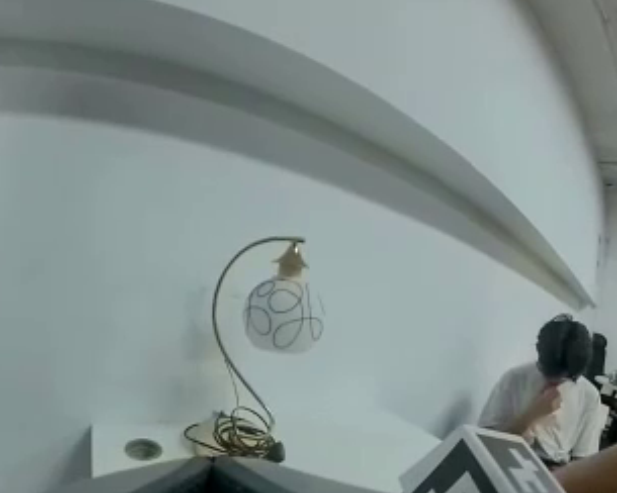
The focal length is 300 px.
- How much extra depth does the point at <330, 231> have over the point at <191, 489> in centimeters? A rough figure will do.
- Just about 71 cm.
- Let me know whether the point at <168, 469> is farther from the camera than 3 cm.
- yes
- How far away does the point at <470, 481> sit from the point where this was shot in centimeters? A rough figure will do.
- It's about 13 cm away.
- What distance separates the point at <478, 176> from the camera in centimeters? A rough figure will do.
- Roughly 97 cm.
